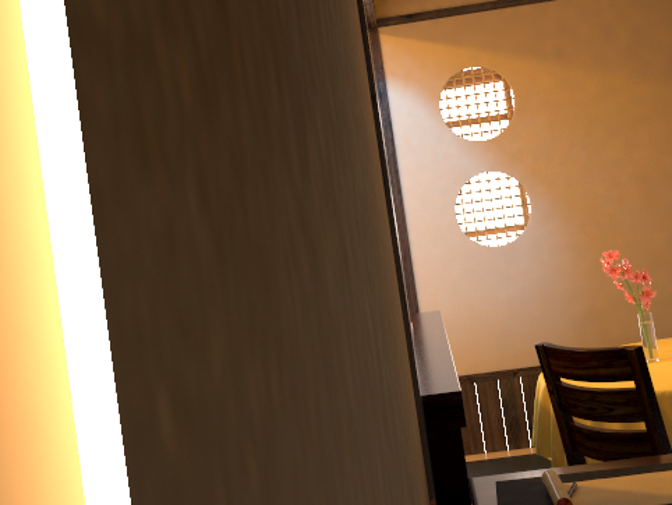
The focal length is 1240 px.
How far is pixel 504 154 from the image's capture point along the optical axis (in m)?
6.95

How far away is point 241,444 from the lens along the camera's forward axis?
37 cm

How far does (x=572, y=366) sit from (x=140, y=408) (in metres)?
3.71

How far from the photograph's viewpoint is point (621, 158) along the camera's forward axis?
691 cm

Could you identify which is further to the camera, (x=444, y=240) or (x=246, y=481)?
(x=444, y=240)

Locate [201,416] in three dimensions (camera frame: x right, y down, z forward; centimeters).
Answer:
(-3, 4, 32)

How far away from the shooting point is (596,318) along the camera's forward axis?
6961 mm

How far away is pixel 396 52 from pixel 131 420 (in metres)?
6.82

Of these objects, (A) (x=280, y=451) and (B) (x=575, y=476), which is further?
(B) (x=575, y=476)

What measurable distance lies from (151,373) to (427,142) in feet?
22.2

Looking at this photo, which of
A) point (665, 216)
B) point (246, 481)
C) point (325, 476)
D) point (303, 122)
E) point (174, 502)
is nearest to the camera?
point (174, 502)

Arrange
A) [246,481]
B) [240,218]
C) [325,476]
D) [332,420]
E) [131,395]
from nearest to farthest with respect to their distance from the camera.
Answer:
[131,395]
[246,481]
[240,218]
[325,476]
[332,420]

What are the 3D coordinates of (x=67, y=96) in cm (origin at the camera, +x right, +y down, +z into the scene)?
(-71, -41, 322)

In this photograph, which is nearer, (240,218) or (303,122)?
(240,218)

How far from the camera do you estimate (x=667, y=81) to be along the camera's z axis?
6872 mm

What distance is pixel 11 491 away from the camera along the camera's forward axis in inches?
14.2

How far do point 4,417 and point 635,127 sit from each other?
6.80 m

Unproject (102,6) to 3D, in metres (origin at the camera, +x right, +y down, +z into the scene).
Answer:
(-0.05, -0.05, 0.26)

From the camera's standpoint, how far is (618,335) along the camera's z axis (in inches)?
274

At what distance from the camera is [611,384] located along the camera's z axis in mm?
4626

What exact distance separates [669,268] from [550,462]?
1.28 m

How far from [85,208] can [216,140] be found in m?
2.89

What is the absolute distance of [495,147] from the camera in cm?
694
